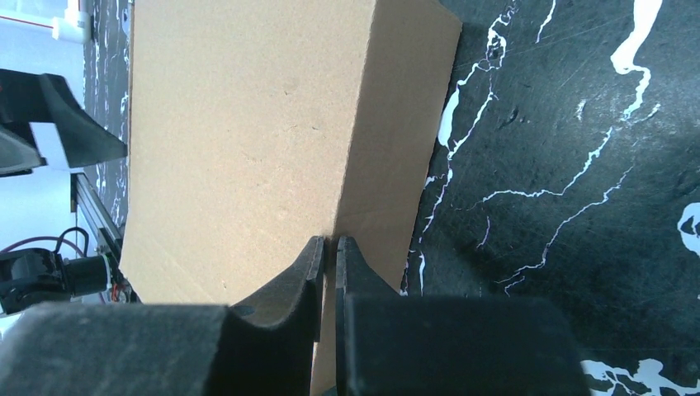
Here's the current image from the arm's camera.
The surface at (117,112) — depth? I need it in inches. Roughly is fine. About 21 in from the camera.
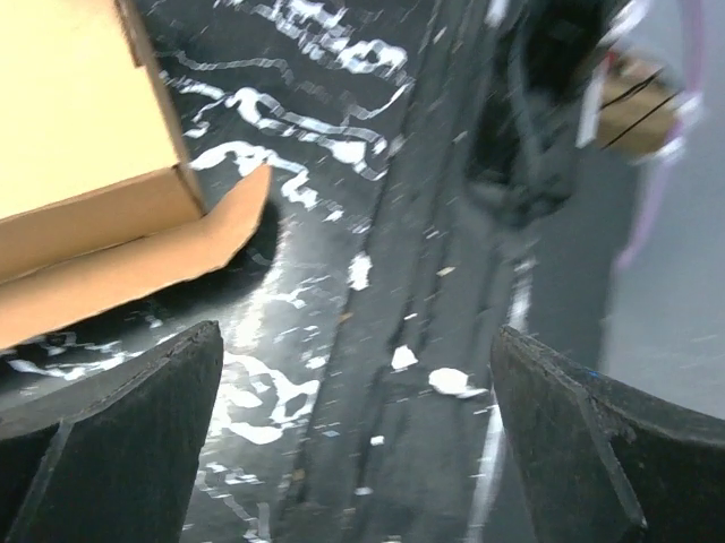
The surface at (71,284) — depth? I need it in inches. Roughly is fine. About 10 in from the camera.
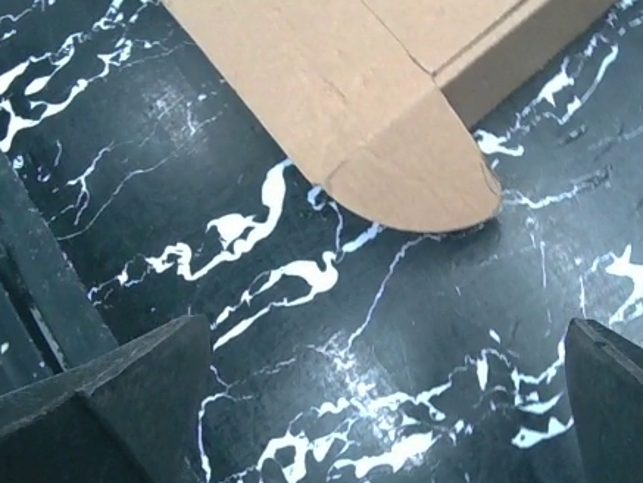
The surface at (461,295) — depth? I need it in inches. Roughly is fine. About 11 in from the camera.
